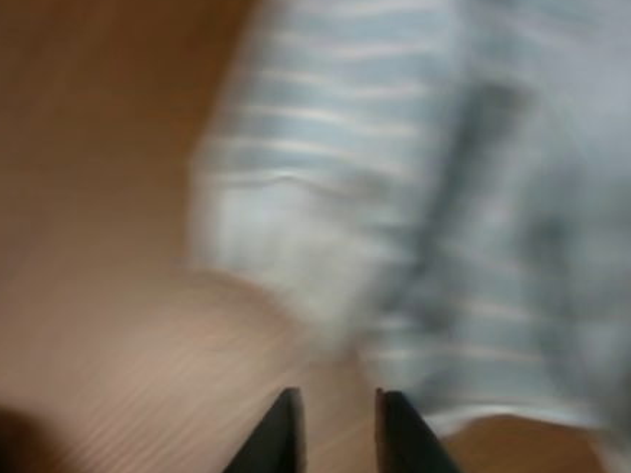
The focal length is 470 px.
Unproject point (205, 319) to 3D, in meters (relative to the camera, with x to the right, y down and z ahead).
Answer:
(-0.038, 0.029, 0.168)

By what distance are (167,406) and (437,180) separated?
13.0cm

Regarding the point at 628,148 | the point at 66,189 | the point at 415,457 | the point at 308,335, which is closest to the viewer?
the point at 415,457

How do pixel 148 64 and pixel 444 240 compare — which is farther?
pixel 148 64

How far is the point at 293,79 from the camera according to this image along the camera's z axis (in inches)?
5.60

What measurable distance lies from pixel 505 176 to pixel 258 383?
104mm

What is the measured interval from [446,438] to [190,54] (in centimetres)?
14.5

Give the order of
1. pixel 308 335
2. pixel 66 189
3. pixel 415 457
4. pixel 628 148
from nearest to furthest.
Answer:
pixel 415 457
pixel 628 148
pixel 308 335
pixel 66 189

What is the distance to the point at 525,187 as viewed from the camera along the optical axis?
0.390 ft

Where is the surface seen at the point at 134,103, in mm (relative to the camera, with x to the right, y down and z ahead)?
(-63, -46, 169)

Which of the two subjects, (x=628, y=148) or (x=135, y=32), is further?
(x=135, y=32)

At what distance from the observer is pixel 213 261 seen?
163mm

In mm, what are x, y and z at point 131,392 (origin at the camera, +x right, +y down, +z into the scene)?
(-71, 61, 187)

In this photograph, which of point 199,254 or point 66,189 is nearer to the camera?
point 199,254

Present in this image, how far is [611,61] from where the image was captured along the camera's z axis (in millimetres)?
107

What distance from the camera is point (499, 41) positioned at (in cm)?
11.7

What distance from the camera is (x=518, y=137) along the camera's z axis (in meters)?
0.118

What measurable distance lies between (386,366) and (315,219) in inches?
1.94

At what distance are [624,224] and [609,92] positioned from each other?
3.2cm

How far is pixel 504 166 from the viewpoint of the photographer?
121 mm

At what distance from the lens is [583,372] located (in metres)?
0.118

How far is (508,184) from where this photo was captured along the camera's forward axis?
121 mm

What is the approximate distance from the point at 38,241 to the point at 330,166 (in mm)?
132
